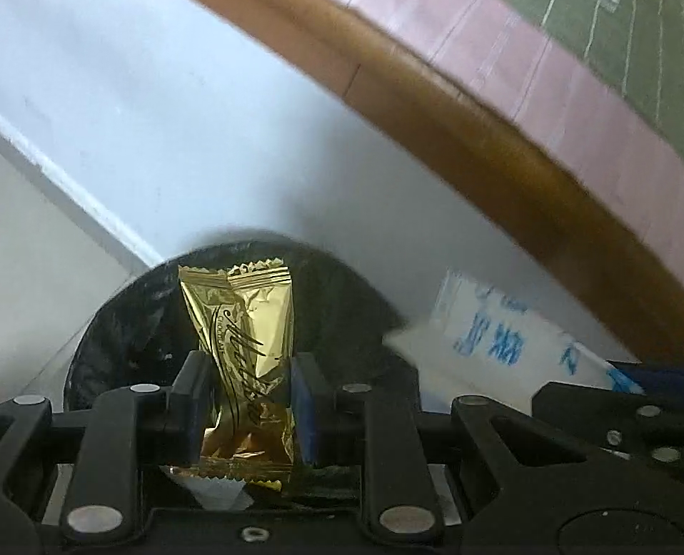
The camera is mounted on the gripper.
> Say which is more distant from the camera: pixel <137, 314> or the gold candy wrapper at <244, 351>.
Pixel <137, 314>
> Say which is more distant from the camera: the bed at <508, 23> or the black trash bin at <130, 337>.
The black trash bin
> Say which is more distant from the camera: pixel <279, 521> or pixel <446, 450>.
Pixel <446, 450>
